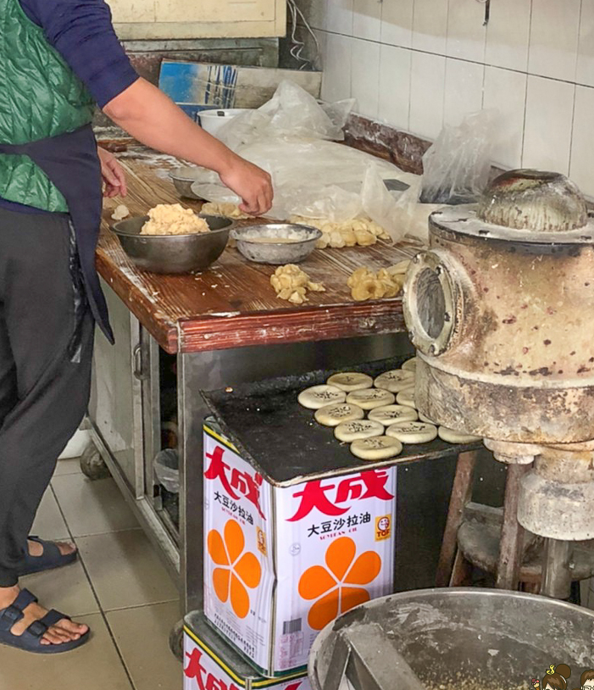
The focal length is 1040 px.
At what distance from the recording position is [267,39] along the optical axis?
3.73 metres

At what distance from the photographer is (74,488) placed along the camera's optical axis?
128 inches

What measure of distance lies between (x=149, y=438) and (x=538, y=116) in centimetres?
121

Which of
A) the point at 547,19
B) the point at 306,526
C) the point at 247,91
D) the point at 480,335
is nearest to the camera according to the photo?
the point at 480,335

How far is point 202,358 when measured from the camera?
1909 millimetres

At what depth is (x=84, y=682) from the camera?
2.32 meters

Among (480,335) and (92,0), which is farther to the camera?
(92,0)

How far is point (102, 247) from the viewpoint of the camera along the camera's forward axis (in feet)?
7.51

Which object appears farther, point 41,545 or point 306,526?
point 41,545

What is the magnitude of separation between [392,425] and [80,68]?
2.83 feet

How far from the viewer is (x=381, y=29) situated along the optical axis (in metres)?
3.17

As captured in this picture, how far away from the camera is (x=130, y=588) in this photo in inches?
106

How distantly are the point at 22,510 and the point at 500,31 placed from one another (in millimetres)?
1606

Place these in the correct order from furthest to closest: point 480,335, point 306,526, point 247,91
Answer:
point 247,91, point 306,526, point 480,335

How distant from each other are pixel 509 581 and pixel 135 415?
120 centimetres

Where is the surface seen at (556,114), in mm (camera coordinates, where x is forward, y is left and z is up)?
(2334, -584, 520)

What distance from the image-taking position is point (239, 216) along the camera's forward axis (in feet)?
8.34

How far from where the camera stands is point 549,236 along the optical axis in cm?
132

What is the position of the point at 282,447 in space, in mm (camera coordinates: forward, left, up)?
(1671, 23, -166)

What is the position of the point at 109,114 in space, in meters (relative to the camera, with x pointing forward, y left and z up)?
(1.95, 0.35, 0.44)

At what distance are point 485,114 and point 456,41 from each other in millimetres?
275

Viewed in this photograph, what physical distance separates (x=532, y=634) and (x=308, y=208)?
1.25m
